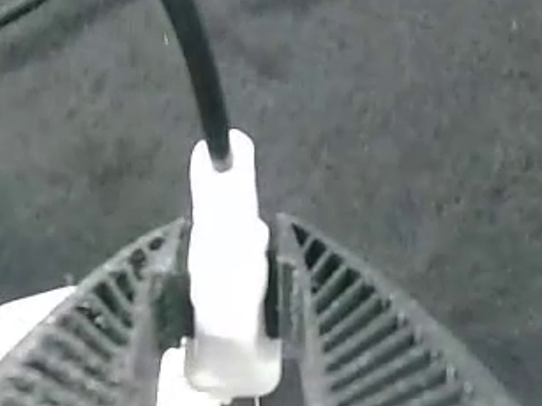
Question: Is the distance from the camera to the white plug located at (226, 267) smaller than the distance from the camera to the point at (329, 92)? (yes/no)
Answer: Yes

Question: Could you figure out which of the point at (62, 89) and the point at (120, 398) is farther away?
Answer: The point at (62, 89)

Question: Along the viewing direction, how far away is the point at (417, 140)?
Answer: Around 18.7 centimetres

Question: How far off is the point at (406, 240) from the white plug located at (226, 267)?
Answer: Around 7.2 centimetres

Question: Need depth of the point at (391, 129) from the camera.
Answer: Around 18.9 centimetres

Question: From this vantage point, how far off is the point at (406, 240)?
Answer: Around 17.7 centimetres

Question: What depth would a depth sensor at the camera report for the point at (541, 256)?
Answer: Around 17.5 centimetres

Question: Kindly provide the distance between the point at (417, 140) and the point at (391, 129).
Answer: Around 0.7 centimetres

